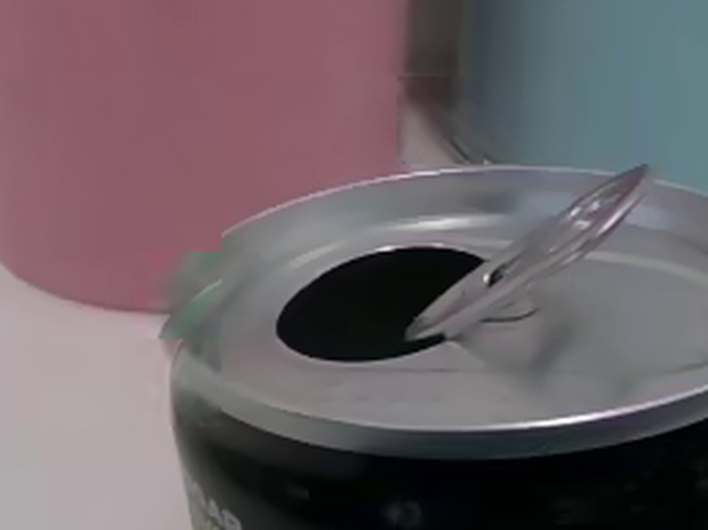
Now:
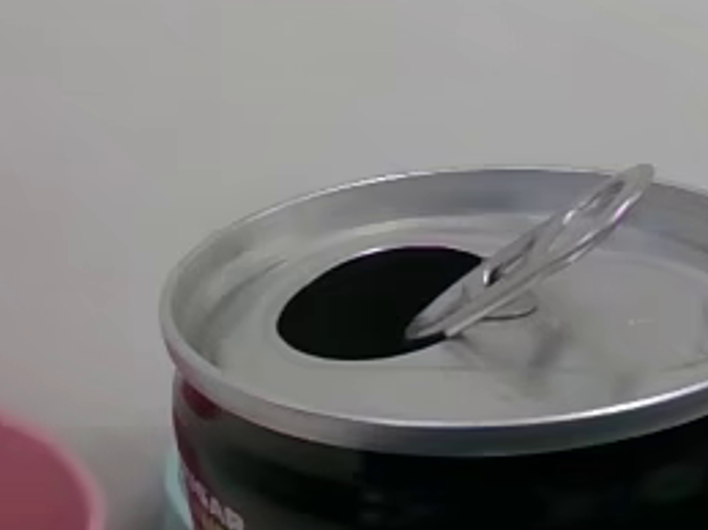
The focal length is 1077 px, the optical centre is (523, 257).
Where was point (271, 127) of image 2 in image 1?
out of view
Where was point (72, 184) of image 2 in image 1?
out of view
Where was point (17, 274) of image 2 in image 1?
out of view
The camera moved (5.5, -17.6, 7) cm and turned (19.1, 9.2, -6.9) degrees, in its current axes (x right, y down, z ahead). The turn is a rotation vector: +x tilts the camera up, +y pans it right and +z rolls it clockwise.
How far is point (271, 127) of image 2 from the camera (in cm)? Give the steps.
Match in image 1: out of view, so can't triangulate
Depth ≈ 38.5 cm
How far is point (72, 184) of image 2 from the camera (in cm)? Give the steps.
Match in image 1: out of view, so can't triangulate
Depth ≈ 36.1 cm
